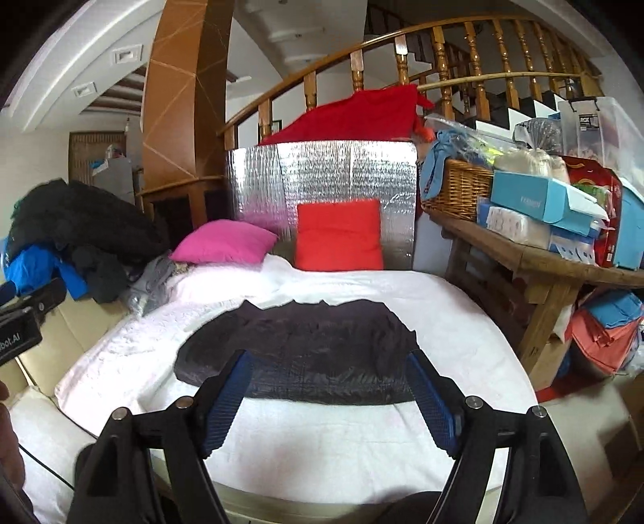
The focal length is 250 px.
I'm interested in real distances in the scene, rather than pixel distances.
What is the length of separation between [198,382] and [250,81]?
4.467 metres

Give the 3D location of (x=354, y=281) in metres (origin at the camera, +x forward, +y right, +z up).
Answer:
(0.922, 0.108, 0.008)

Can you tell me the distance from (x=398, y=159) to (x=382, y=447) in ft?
3.805

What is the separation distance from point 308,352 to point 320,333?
0.064 m

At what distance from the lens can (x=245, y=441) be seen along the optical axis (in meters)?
0.342

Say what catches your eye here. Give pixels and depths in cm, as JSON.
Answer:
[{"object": "white bedcover", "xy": [322, 435], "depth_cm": 35.7}]

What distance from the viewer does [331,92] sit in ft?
10.710

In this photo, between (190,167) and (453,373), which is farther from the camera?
(190,167)

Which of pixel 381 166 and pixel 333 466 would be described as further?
pixel 381 166

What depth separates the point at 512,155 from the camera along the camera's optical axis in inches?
20.91

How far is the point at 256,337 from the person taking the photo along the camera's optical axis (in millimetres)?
503

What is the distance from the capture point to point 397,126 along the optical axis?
3.221 ft

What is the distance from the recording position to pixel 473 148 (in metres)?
0.619

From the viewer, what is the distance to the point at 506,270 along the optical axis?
866 millimetres

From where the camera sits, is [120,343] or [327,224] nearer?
[120,343]

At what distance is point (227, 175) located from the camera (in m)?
1.174

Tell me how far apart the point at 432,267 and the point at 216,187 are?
1.258 metres

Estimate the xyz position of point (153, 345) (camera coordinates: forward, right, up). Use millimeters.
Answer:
(561, -486, -176)
